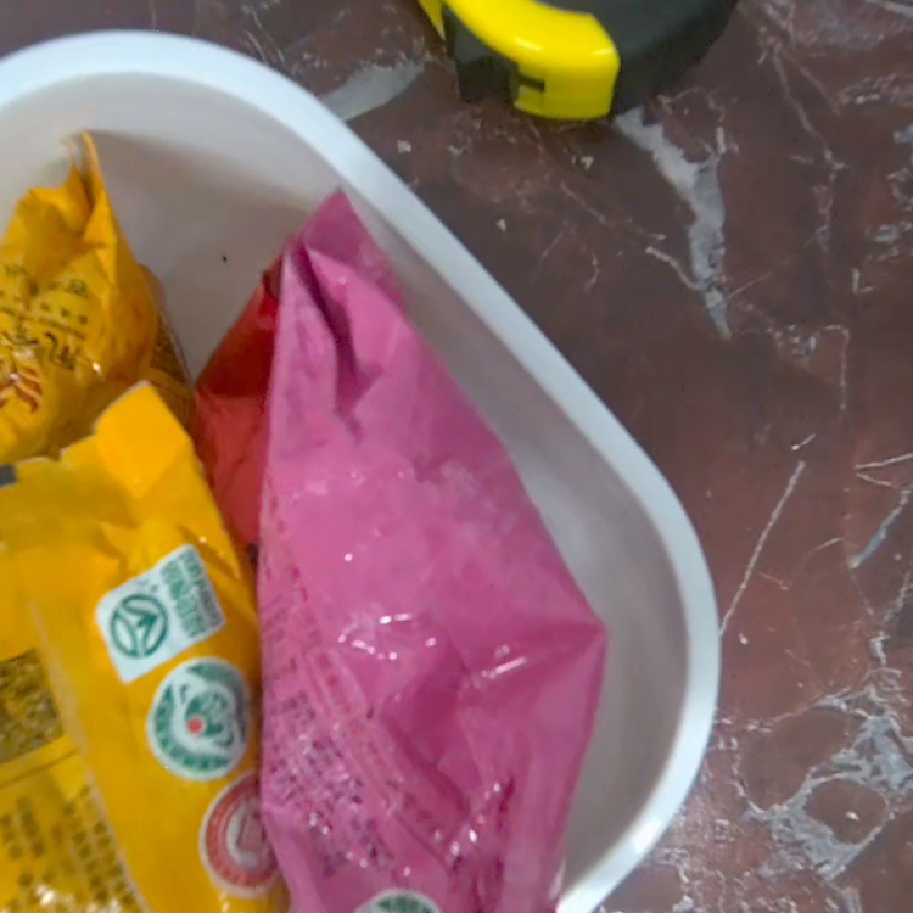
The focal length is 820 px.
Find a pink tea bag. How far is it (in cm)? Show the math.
Location: (429, 620)
Endpoints: (265, 645), (606, 640)
Span in the image = sqrt((606 - 265)^2 + (645 - 640)^2) = 341 px
Actual span ≈ 4.4 cm
Depth = focal length * actual span / span in the image = 820 * 4.4 / 341 = 10.6 cm
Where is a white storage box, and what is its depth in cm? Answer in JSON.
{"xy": [225, 152], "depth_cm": 14.1}
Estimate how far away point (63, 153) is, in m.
0.14
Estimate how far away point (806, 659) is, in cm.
21.1
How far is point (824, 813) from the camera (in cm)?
21.7
